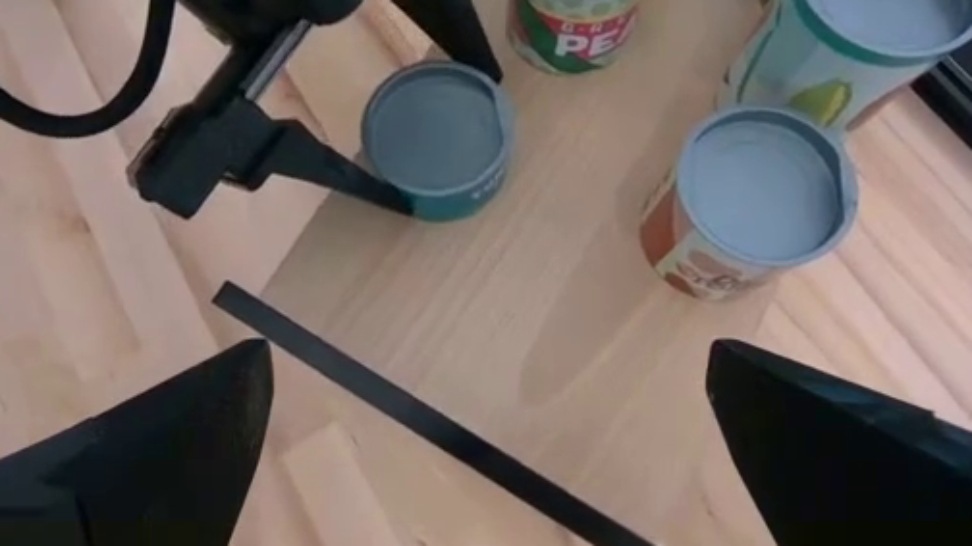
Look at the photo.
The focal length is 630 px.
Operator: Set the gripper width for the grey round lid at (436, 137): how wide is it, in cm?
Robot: 6.4cm
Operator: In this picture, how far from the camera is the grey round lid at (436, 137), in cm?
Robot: 27.3cm
